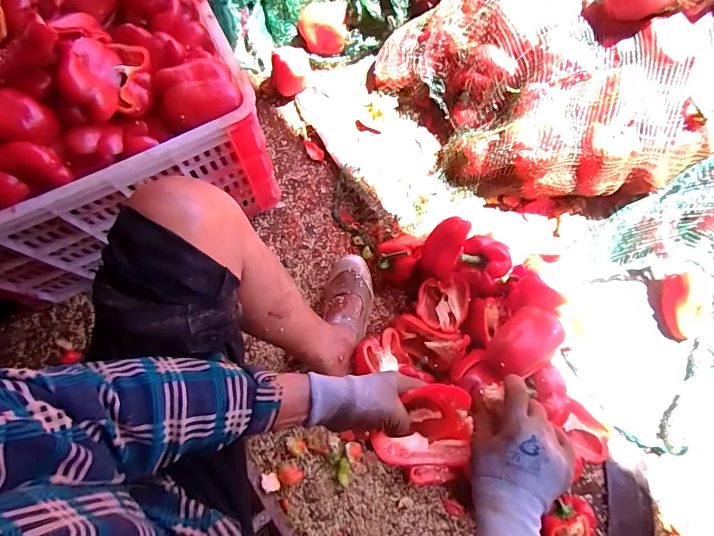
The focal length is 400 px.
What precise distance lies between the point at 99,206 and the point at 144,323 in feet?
0.96

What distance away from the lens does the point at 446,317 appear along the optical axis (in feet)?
2.29

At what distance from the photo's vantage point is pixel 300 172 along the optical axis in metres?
0.84

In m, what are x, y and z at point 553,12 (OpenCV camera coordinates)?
(0.340, -0.441, 0.698)

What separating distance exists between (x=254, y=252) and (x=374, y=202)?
0.40m

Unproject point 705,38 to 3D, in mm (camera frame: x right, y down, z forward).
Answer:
(607, -399, 703)

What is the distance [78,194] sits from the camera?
509 millimetres

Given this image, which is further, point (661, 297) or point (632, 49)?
point (661, 297)

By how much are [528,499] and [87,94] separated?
2.107ft

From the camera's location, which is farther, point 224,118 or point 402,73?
point 402,73

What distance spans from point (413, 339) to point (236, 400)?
0.41 m

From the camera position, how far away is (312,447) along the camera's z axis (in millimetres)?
685

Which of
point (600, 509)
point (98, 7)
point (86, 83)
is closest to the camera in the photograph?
point (86, 83)

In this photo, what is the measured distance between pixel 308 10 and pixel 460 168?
480 millimetres

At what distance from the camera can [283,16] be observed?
92.1 cm

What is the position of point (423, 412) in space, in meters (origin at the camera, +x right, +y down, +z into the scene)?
(0.076, 0.165, 0.463)

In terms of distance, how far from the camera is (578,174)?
71.9 centimetres

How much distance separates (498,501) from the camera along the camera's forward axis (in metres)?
0.36

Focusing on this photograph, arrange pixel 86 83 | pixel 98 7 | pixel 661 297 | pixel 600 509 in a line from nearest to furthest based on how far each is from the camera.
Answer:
1. pixel 86 83
2. pixel 98 7
3. pixel 600 509
4. pixel 661 297

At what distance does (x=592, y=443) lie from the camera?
677 mm

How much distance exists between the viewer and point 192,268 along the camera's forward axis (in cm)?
37.3

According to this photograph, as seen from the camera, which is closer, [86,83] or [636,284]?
[86,83]

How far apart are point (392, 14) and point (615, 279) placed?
0.71m
